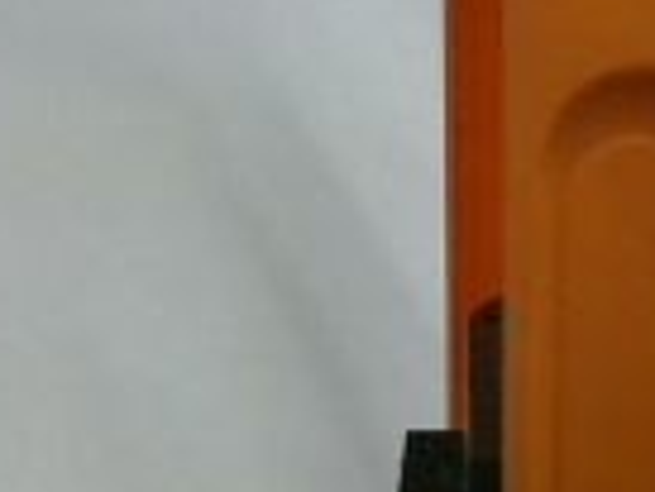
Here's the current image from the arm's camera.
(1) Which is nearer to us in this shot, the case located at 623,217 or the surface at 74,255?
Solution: The case located at 623,217
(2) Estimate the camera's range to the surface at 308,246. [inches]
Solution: About 12.1 inches
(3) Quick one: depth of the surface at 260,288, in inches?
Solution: About 11.3 inches
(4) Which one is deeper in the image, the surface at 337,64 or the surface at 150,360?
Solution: The surface at 337,64
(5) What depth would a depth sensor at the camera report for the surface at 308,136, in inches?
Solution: About 13.9 inches
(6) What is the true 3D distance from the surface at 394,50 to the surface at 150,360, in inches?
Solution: About 7.9 inches
